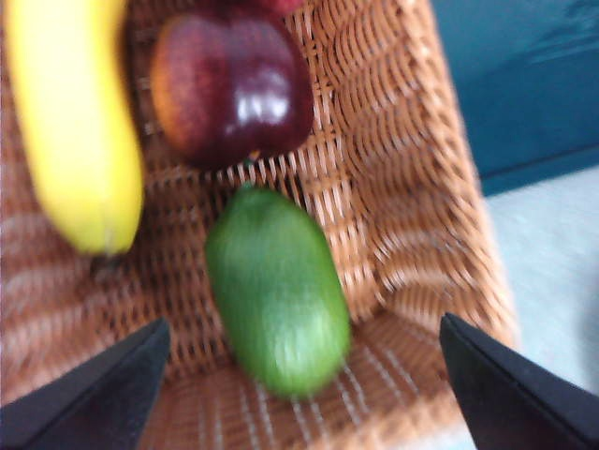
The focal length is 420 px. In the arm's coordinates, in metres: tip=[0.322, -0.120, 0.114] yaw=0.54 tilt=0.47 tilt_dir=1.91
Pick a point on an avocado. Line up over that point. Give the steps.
Avocado: pixel (278, 290)
Where the gripper would land: (300, 315)
Gap right in the picture ≈ -0.008 m
Gap up in the picture ≈ 0.010 m
Picture right, in the arm's axes = (cos(yaw), sin(yaw)) = (cos(0.54), sin(0.54)) = (0.858, 0.514)
Picture up, in the arm's axes = (-sin(yaw), cos(yaw)) = (-0.514, 0.858)
Move = gap right · picture right + gap up · picture up = -0.008 · (0.858, 0.514) + 0.010 · (-0.514, 0.858) = (-0.012, 0.004) m
Target = tip + move = (0.322, -0.120) + (-0.012, 0.004) = (0.310, -0.116) m
Length of the move = √((-0.012)² + 0.004²) = 0.013 m
Lined up before moving (within 0.02 m)? 0.013 < 0.02, so yes
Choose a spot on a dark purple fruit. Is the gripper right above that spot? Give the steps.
Dark purple fruit: pixel (234, 89)
Where the gripper would land: (300, 315)
Gap right in the picture ≈ -0.024 m
Gap up in the picture ≈ 0.082 m
Picture right, in the arm's axes = (cos(yaw), sin(yaw)) = (cos(0.54), sin(0.54)) = (0.858, 0.514)
Picture up, in the arm's axes = (-sin(yaw), cos(yaw)) = (-0.514, 0.858)
Move = gap right · picture right + gap up · picture up = -0.024 · (0.858, 0.514) + 0.082 · (-0.514, 0.858) = (-0.063, 0.058) m
Target = tip + move = (0.322, -0.120) + (-0.063, 0.058) = (0.259, -0.062) m
Length of the move = √((-0.063)² + 0.058²) = 0.086 m
Lined up (within 0.02 m)? 0.086 ≥ 0.02, so no
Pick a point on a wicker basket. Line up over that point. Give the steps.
Wicker basket: pixel (393, 169)
Where the gripper would land: (300, 315)
Gap right in the picture ≈ 0.045 m
Gap up in the picture ≈ 0.061 m
Picture right, in the arm's axes = (cos(yaw), sin(yaw)) = (cos(0.54), sin(0.54)) = (0.858, 0.514)
Picture up, in the arm's axes = (-sin(yaw), cos(yaw)) = (-0.514, 0.858)
Move = gap right · picture right + gap up · picture up = 0.045 · (0.858, 0.514) + 0.061 · (-0.514, 0.858) = (0.007, 0.075) m
Target = tip + move = (0.322, -0.120) + (0.007, 0.075) = (0.329, -0.045) m
Length of the move = √(0.007² + 0.075²) = 0.075 m
Lined up before moving (within 0.02 m)? 0.075 ≥ 0.02, so no
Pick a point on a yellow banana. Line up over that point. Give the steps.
Yellow banana: pixel (70, 122)
Where the gripper would land: (300, 315)
Gap right in the picture ≈ -0.087 m
Gap up in the picture ≈ 0.073 m
Picture right, in the arm's axes = (cos(yaw), sin(yaw)) = (cos(0.54), sin(0.54)) = (0.858, 0.514)
Picture up, in the arm's axes = (-sin(yaw), cos(yaw)) = (-0.514, 0.858)
Move = gap right · picture right + gap up · picture up = -0.087 · (0.858, 0.514) + 0.073 · (-0.514, 0.858) = (-0.112, 0.018) m
Target = tip + move = (0.322, -0.120) + (-0.112, 0.018) = (0.210, -0.102) m
Length of the move = √((-0.112)² + 0.018²) = 0.113 m
Lined up before moving (within 0.02 m)? 0.113 ≥ 0.02, so no
